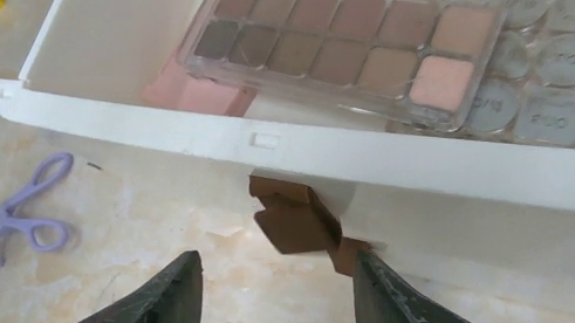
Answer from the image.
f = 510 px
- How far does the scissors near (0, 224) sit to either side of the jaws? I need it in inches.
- Should be 8.5 inches to the left.
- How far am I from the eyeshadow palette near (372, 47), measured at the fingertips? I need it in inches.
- It's 3.7 inches.
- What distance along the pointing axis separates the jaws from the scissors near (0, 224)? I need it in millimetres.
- It's 147 millimetres.
